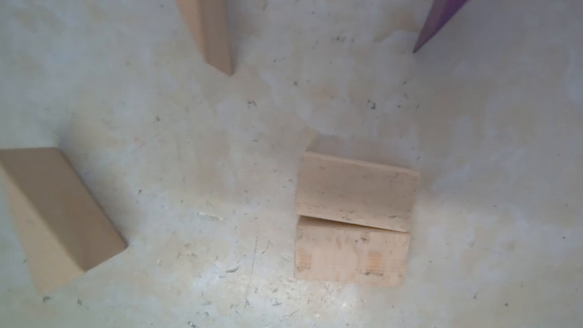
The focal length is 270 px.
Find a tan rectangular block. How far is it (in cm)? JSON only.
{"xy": [347, 190], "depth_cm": 12.8}
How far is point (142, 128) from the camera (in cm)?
13.5
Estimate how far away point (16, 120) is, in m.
0.134
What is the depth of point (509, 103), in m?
0.133
